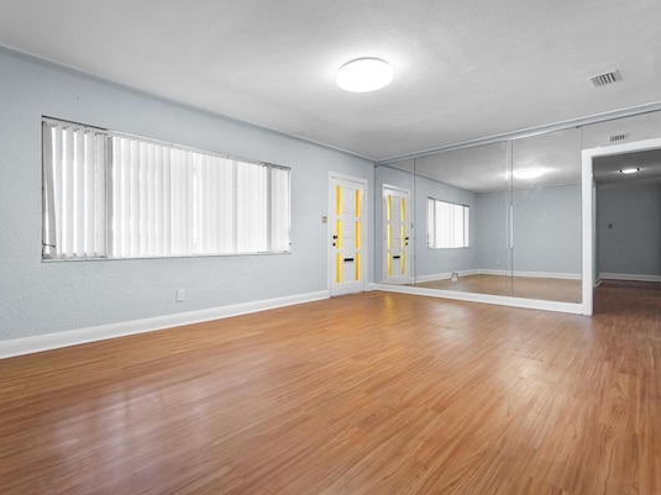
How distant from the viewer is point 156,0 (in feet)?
7.64

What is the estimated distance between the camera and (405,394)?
2.19m

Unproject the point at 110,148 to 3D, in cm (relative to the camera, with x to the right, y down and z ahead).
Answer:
(-223, -100, 349)

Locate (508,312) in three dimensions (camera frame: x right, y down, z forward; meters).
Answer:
(2.43, 0.89, 4.75)

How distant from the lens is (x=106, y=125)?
3457 millimetres

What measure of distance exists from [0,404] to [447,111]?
4893 millimetres

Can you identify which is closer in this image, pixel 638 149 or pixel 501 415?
pixel 501 415

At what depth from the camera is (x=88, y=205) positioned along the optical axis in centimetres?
335

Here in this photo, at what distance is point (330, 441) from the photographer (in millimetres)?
1676

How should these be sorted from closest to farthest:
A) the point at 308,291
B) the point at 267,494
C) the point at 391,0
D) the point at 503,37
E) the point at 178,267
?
the point at 267,494 → the point at 391,0 → the point at 503,37 → the point at 178,267 → the point at 308,291

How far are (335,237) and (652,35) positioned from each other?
4.46 meters

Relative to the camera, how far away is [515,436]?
1711mm

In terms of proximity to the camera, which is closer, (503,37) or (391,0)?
(391,0)

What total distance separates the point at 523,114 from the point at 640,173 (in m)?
5.04

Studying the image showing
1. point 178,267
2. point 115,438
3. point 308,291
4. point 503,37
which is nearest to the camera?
point 115,438

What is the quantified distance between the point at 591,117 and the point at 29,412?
20.4 feet

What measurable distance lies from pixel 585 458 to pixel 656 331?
131 inches

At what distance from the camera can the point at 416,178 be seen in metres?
7.39

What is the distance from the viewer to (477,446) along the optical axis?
163 cm

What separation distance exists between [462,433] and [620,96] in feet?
13.8

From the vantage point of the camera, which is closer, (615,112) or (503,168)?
(615,112)

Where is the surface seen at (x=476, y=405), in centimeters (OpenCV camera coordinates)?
(85, 93, 204)

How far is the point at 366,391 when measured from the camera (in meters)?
2.23
